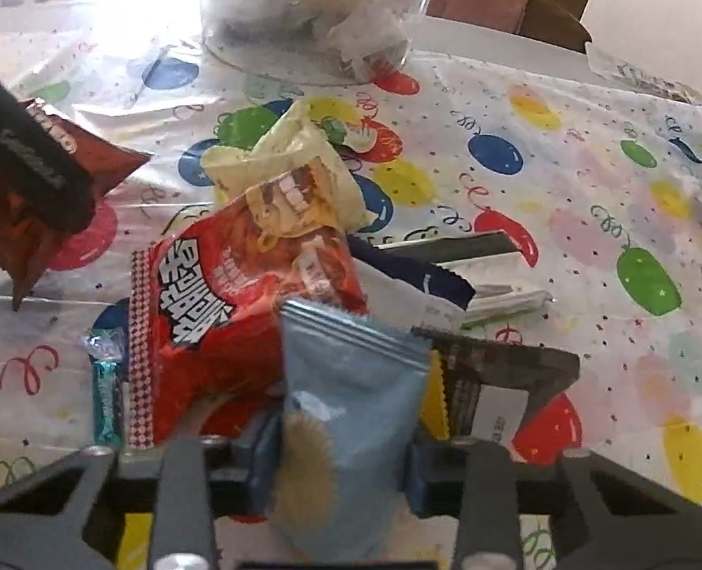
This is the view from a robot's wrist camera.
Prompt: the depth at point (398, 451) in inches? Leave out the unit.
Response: 4.5

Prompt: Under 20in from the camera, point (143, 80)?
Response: yep

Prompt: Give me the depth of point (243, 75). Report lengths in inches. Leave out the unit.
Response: 14.5

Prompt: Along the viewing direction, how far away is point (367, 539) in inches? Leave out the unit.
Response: 4.8

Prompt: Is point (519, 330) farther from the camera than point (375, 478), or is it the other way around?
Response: point (519, 330)

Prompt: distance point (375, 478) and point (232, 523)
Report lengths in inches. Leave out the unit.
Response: 3.1

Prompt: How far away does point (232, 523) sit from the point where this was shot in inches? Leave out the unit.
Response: 6.6

